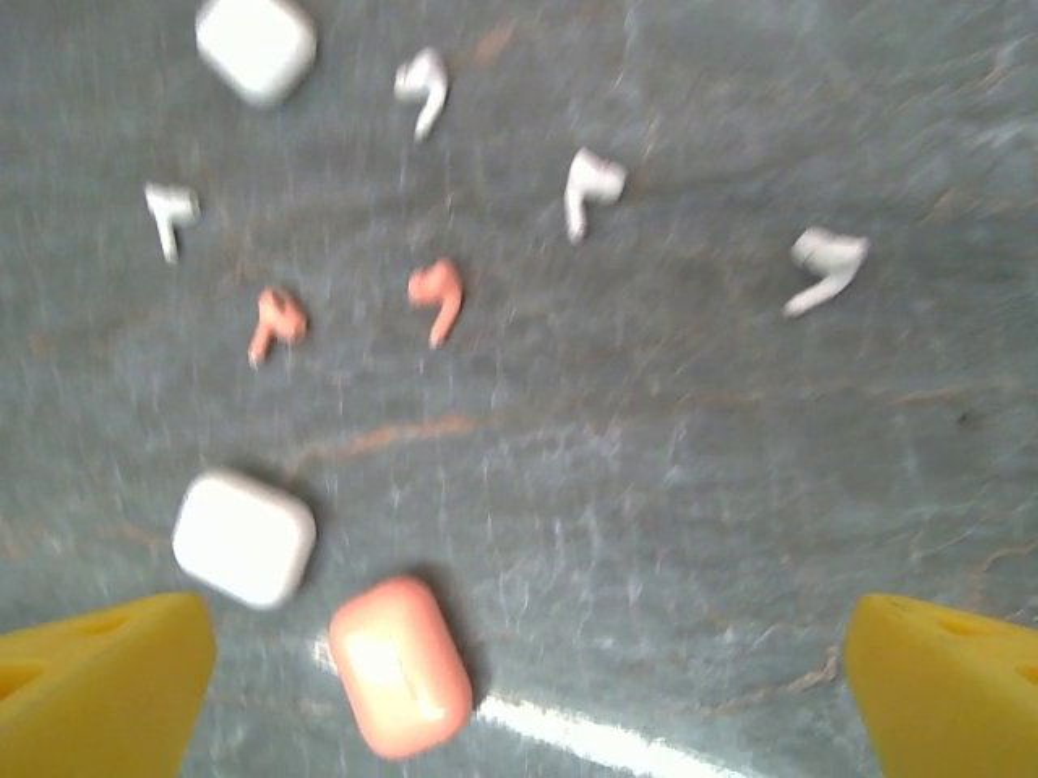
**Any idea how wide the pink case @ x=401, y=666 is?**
approximately 4.3 cm

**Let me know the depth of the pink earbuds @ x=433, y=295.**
approximately 25.6 cm

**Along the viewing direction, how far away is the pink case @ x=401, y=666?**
approximately 22.6 cm

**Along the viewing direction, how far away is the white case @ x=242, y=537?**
approximately 25.2 cm

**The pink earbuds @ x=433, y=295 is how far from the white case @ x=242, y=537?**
approximately 12.3 cm

